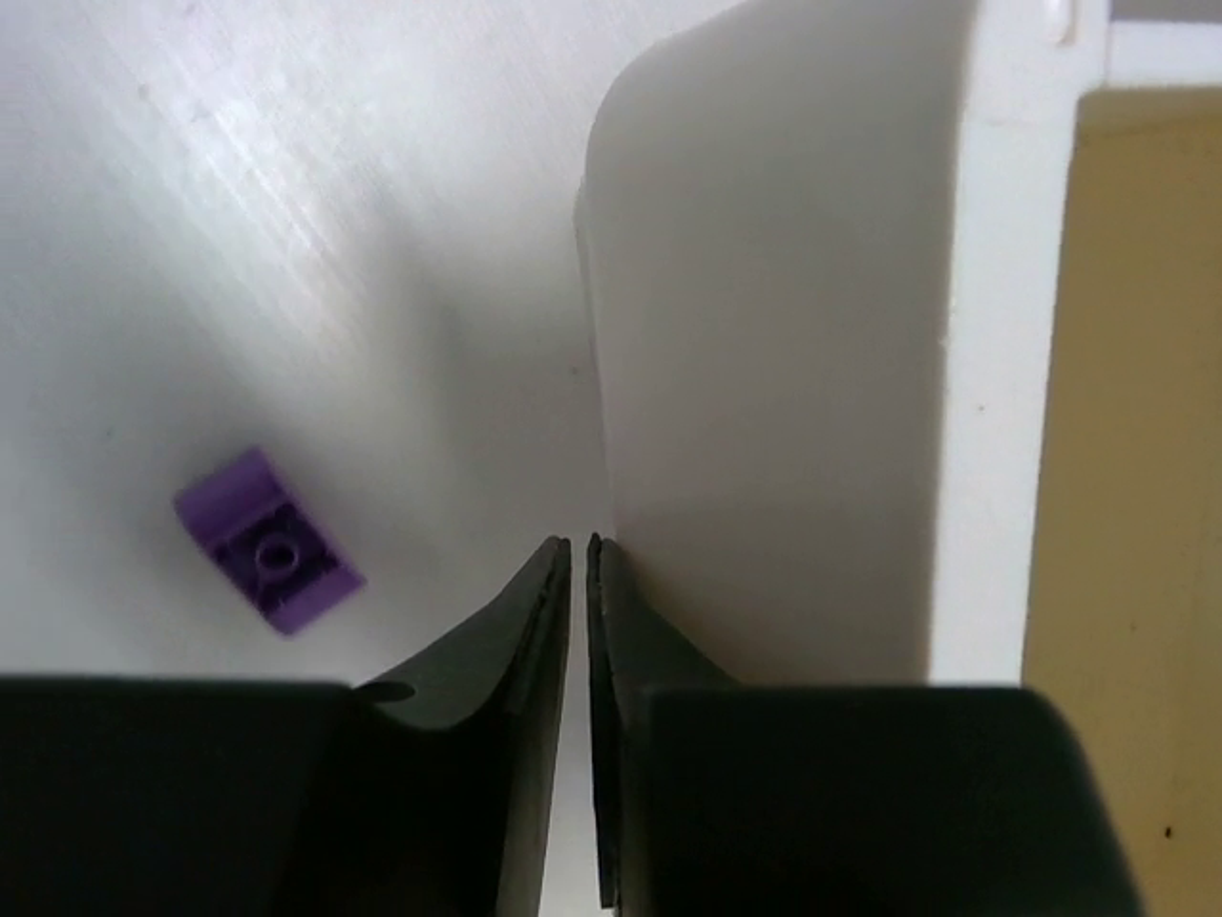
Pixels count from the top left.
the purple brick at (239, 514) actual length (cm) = 5.8
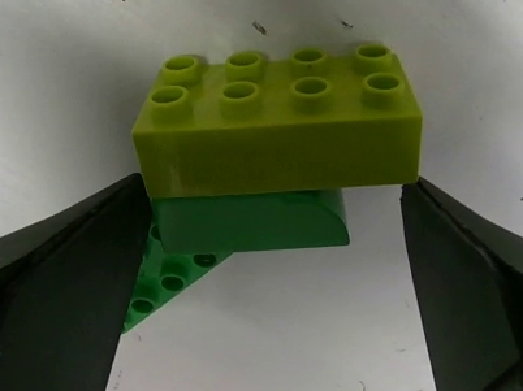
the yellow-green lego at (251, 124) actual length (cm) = 6.2
